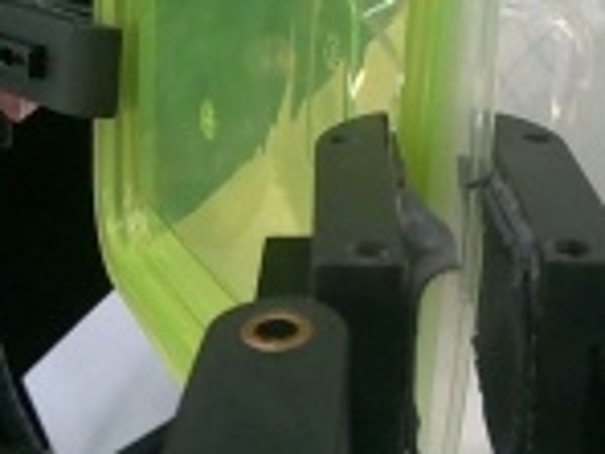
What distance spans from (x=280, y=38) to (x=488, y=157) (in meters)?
0.095

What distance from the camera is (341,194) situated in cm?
9.1

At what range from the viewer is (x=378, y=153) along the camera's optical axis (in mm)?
102

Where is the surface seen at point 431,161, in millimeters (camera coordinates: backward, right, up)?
(-101, 15, 8)

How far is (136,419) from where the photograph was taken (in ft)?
1.688

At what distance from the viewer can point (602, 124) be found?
15.3cm

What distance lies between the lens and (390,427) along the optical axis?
0.270ft

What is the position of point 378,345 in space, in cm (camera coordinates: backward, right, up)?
(-7.9, 0.7, -1.0)

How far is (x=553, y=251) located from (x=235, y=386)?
3.1cm

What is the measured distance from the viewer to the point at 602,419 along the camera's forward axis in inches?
3.04

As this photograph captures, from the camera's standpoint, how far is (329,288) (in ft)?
0.259

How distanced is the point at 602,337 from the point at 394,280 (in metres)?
0.019

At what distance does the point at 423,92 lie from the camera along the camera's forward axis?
0.100m

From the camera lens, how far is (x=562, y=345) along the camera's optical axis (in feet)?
0.256

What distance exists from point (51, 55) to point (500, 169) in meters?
0.163

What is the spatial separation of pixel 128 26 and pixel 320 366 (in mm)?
182

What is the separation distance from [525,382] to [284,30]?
12.2 cm

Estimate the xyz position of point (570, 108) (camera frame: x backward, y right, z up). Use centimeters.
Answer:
(-15.2, 4.7, 2.1)
